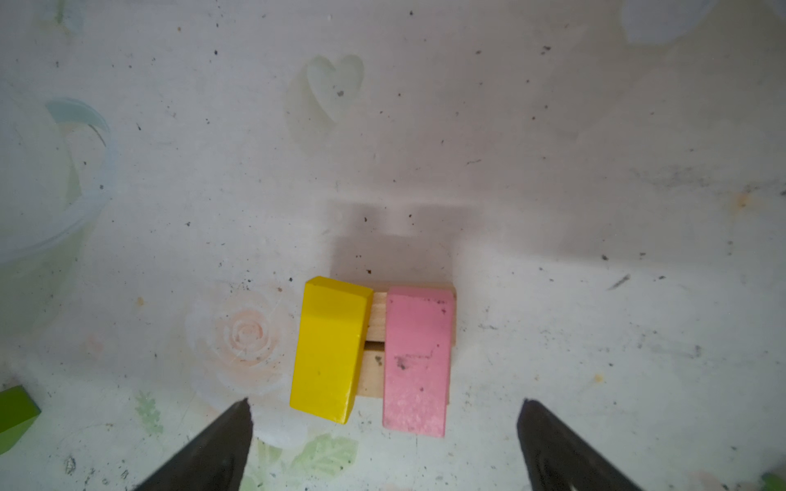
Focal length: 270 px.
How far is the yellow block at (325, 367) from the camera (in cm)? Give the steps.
Real span ≈ 6.4 cm
Edge pixels: (317, 415), (340, 281)
Apparent span = √((340 - 317)² + (415 - 281)²) = 136 px
Depth = focal length · real span / apparent span = 270 · 6.4 / 136 = 12.7 cm
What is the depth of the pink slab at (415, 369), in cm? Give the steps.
Real span ≈ 6.3 cm
Edge pixels: (411, 432), (422, 288)
Apparent span = √((422 - 411)² + (432 - 288)²) = 144 px
Depth = focal length · real span / apparent span = 270 · 6.3 / 144 = 11.8 cm
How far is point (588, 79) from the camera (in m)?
0.132
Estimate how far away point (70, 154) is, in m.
0.193
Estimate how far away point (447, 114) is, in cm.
14.6
